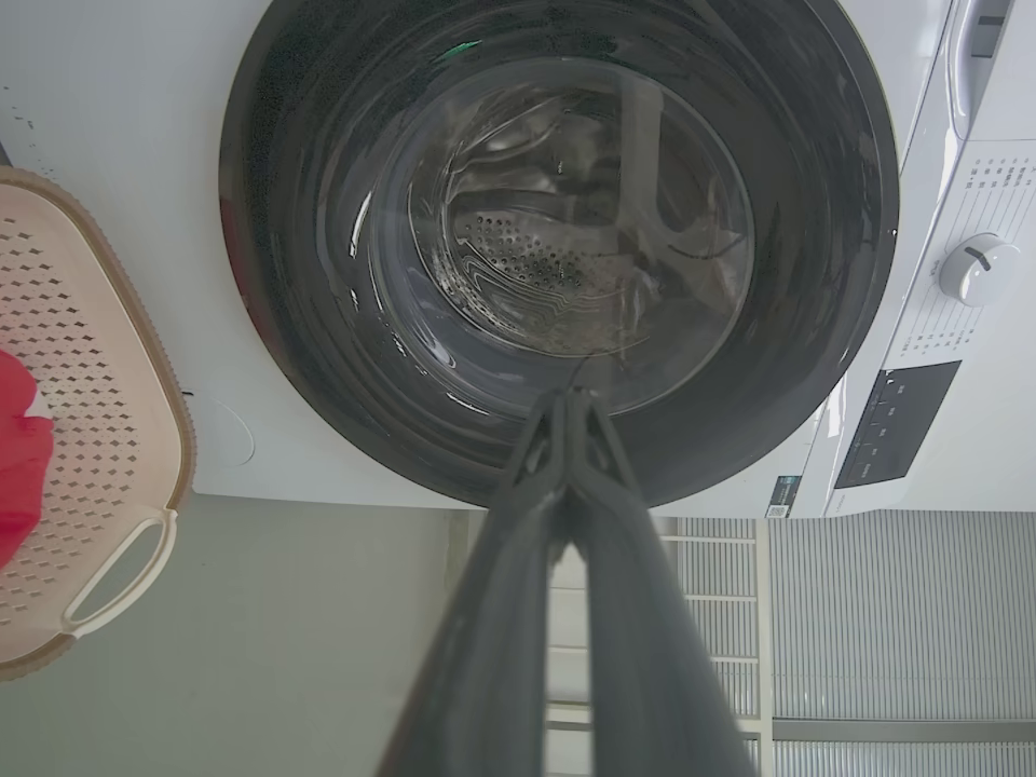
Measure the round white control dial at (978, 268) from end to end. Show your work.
Physical size ≈ 5.5 cm
Edge pixels: (961, 301), (997, 236)
Size in the image = √((997 - 961)² + (301 - 236)²) = 74 px
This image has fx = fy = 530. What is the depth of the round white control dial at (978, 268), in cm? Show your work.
Distance = focal length × physical size / size in the image = 530 × 5.5 / 74 = 39.4 cm
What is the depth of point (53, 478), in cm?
45.0
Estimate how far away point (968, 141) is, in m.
0.37
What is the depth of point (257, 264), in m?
0.41
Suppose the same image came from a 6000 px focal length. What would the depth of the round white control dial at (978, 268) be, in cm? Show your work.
Distance = focal length × physical size / size in the image = 6000 × 5.5 / 74 = 445.9 cm
